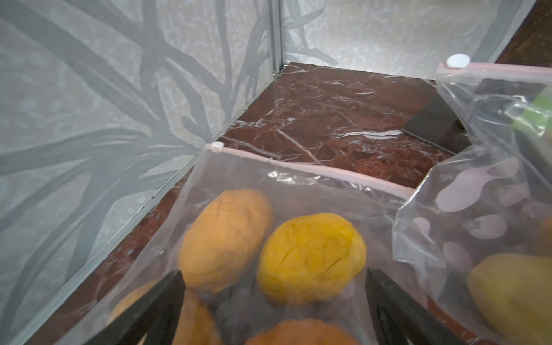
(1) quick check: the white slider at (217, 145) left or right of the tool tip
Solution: left
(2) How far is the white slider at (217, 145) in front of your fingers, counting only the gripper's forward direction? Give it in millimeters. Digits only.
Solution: 184
